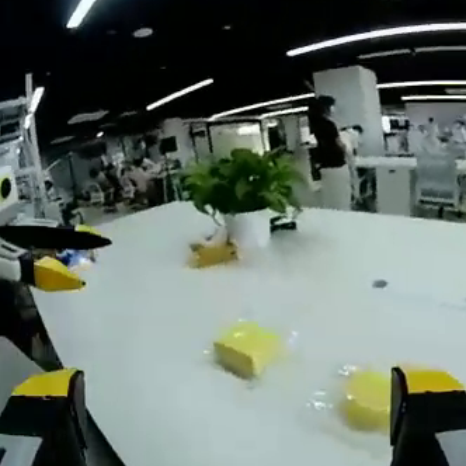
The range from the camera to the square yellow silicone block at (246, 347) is 43 centimetres.
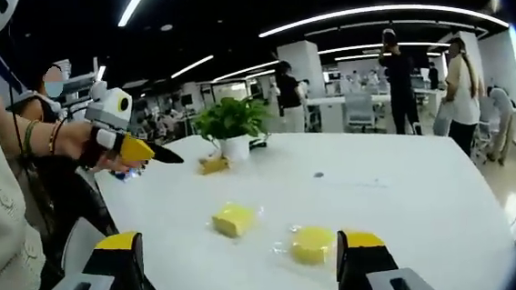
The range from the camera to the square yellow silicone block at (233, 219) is 44 centimetres.
